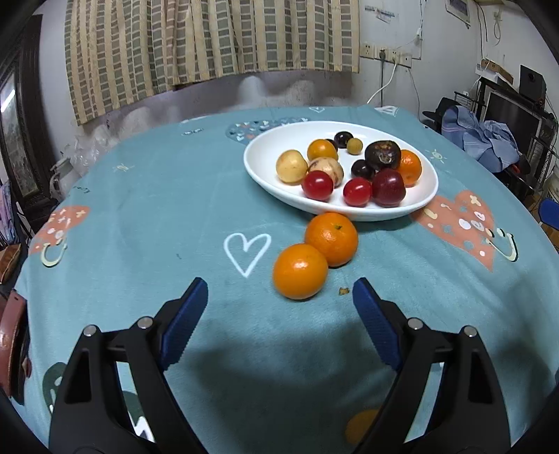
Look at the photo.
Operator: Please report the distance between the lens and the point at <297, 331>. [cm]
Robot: Estimated at 13.2 cm.
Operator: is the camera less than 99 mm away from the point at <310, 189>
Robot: no
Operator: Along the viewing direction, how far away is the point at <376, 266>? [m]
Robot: About 0.165 m.
